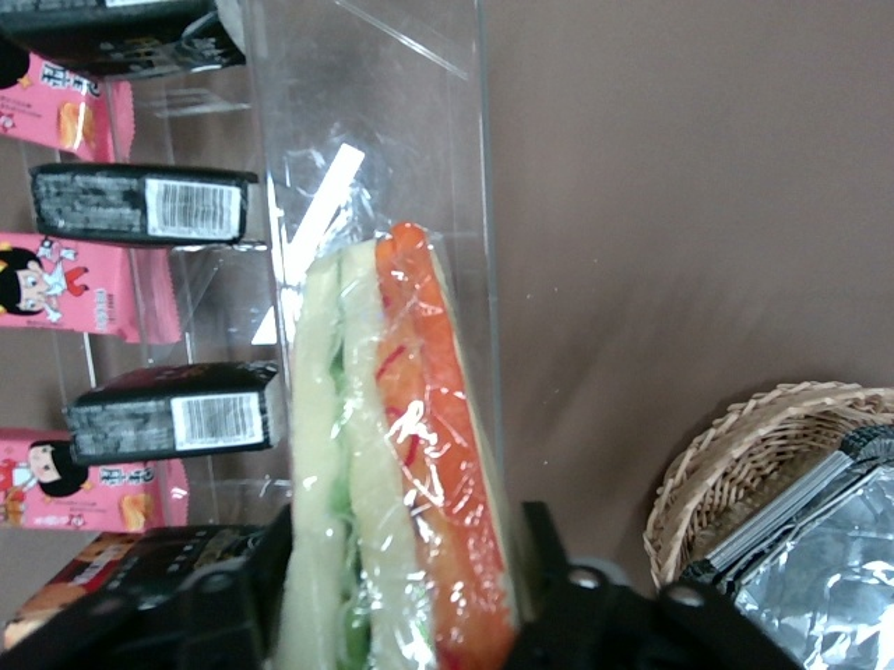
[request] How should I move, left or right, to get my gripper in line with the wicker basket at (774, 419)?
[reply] right
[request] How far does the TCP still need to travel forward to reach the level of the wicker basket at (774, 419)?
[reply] 0.131 m
